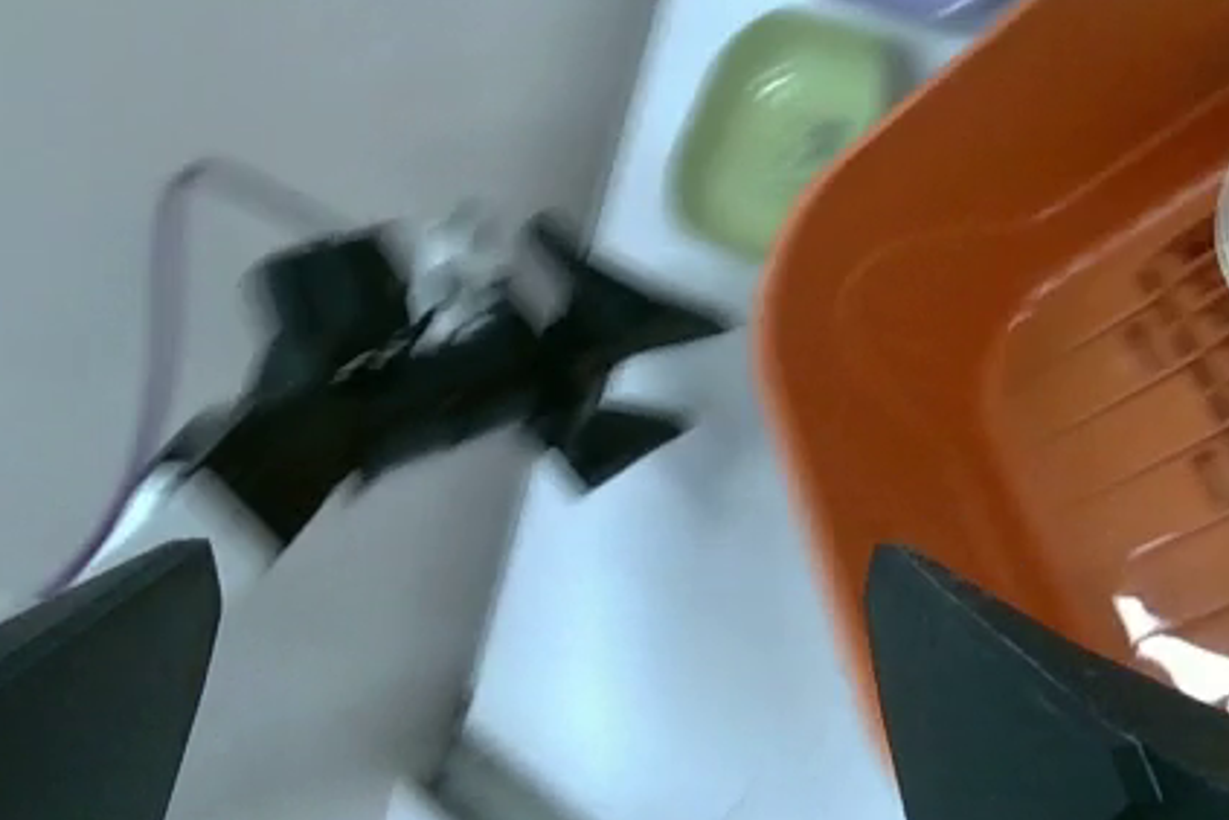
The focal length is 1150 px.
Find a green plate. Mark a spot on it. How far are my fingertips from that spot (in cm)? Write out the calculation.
Where the fingertips would meet: pixel (535, 566), depth: about 14.9 cm
Green plate: pixel (797, 85), depth: about 68.7 cm
Forward = object depth - fingertip depth = 68.7 - 14.9 = 53.8 cm
Right of the fingertips: about 13.7 cm
Down from the fingertips: about -22.1 cm
Distance = sqrt(forward^2 + right^2 + down^2) = sqrt(53.8^2 + 13.7^2 + (-22.1)^2) = 59.8 cm
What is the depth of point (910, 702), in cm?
13.0
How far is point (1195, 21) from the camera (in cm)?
39.7
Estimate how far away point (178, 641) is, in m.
0.136
